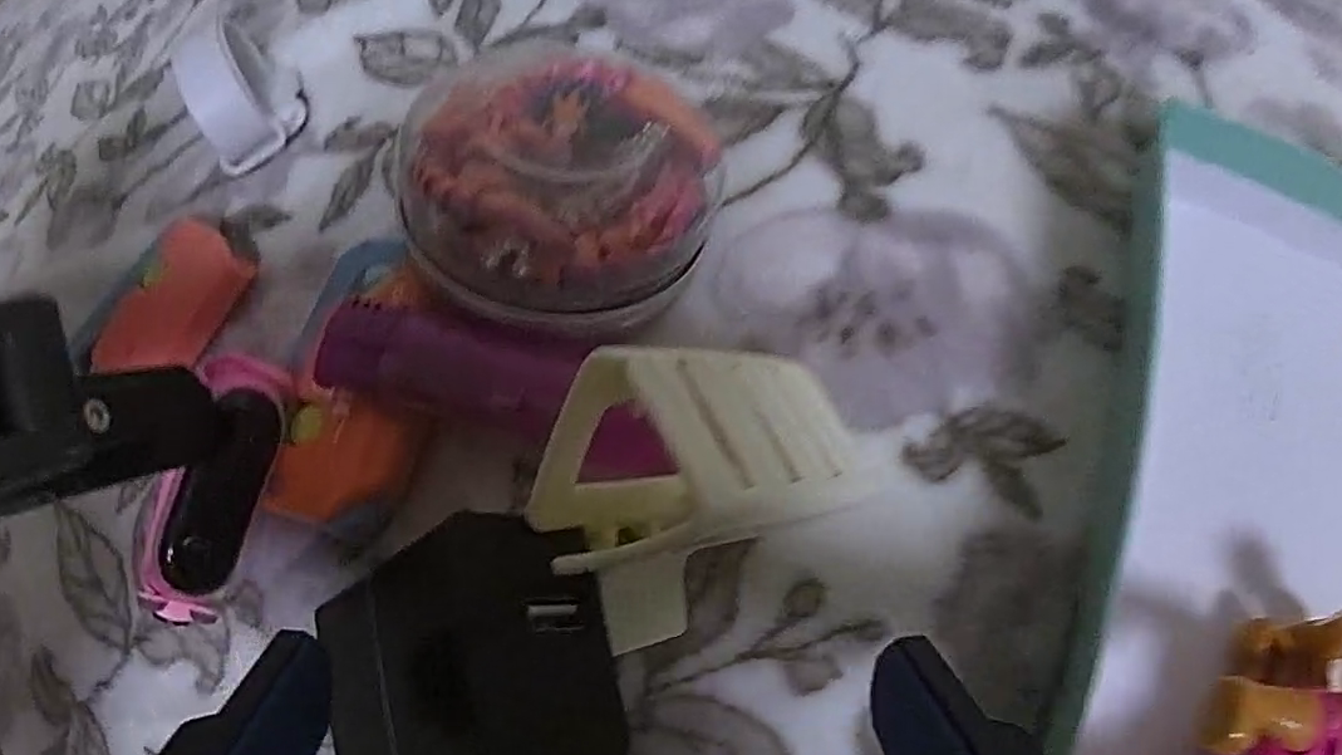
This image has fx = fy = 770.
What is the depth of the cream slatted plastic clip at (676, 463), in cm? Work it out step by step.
True size ≈ 3.2 cm
Edge pixels: (595, 352), (733, 539)
Apparent size = √((733 − 595)² + (539 − 352)²) = 232 px
Depth = focal length × true size ÷ apparent size = 770 × 3.2 ÷ 232 = 10.6 cm
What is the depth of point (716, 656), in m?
0.140
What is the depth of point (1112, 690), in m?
0.114
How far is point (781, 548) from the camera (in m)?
0.144
